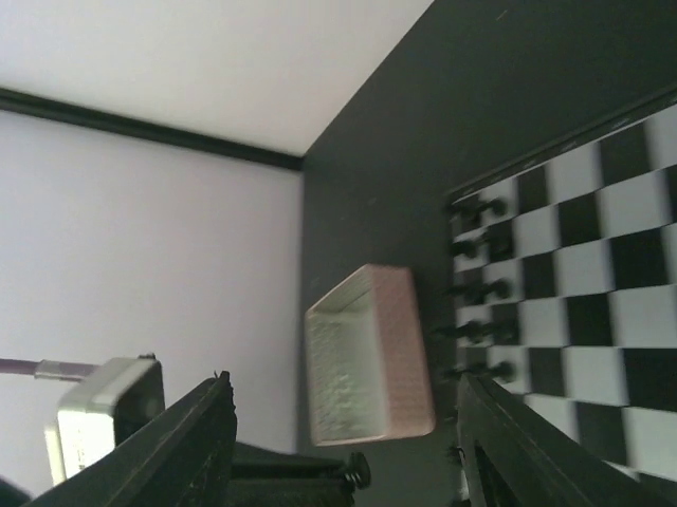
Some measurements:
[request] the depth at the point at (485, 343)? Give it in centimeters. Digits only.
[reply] 31.9
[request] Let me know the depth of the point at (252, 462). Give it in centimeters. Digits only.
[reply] 20.0
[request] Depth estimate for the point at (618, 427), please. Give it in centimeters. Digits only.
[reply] 22.4
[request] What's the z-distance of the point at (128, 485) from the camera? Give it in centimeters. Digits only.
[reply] 5.3
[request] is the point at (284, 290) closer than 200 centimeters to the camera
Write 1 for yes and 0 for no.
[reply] 1
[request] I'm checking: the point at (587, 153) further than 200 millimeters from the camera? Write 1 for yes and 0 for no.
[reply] 1
